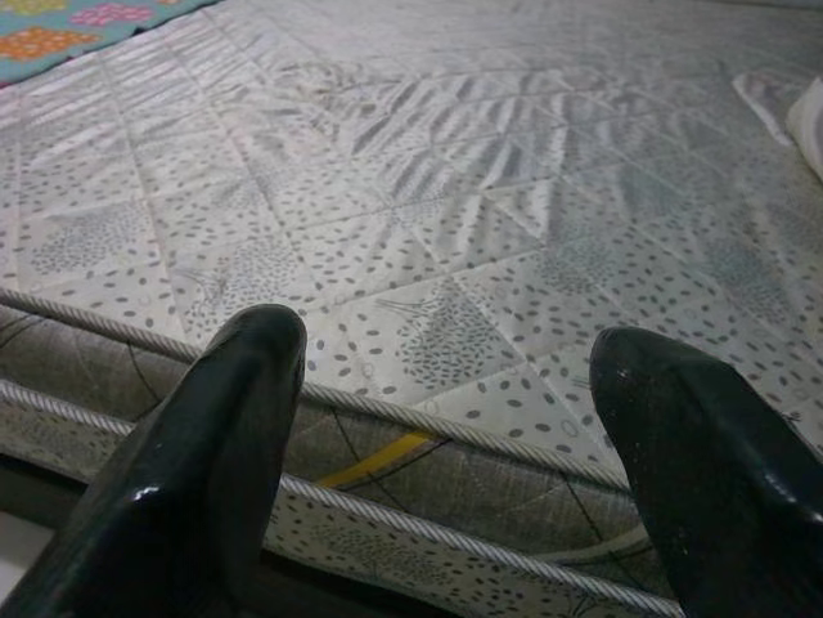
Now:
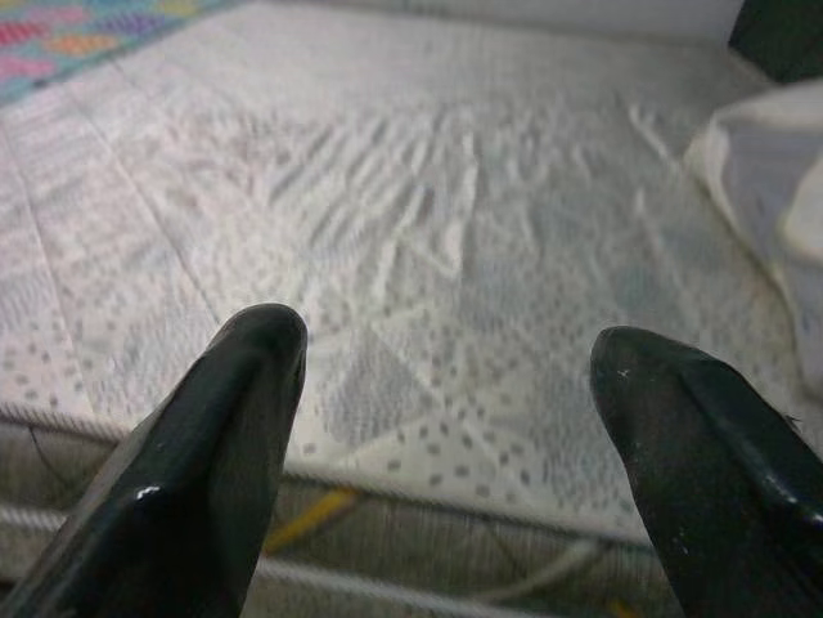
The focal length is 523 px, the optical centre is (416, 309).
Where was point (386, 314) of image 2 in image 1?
[469, 268]
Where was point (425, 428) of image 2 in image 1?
[506, 381]
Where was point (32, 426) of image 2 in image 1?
[130, 343]
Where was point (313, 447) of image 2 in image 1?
[393, 388]
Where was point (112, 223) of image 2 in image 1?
[203, 162]
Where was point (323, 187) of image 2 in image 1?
[407, 140]
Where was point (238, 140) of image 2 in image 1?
[323, 91]
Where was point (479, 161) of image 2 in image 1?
[568, 124]
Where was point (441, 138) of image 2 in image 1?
[529, 99]
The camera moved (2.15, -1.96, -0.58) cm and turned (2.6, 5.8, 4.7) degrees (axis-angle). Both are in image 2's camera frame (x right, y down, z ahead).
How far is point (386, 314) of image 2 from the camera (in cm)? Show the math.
Same point in image 1: (469, 268)
Lens distortion: small
With the camera's turn undone = (469, 268) rotated by (-2.6, -5.8, -4.7) degrees = (413, 290)
Parallax in x = 413 - 386 = 27 px
Pixels from centre = 413 - 416 = -3 px
Depth = (focal length × move right - pixels from centre × move ahead) / parallax = (523 × 2.15 - (-3) × (-0.58)) / 27 = (1124.45 - 1.74) / 27 = 1122.71 / 27 = 41.6 cm
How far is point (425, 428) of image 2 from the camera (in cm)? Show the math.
Same point in image 1: (506, 381)
Lens distortion: small
With the camera's turn undone = (506, 381) rotated by (-2.6, -5.8, -4.7) degrees = (459, 399)
Parallax in x = 459 - 425 = 34 px
Pixels from centre = 459 - 416 = 43 px
Depth = (focal length × move right - pixels from centre × move ahead) / parallax = (523 × 2.15 - 43 × (-0.58)) / 34 = (1124.45 - (-24.94)) / 34 = 1149.39 / 34 = 33.8 cm
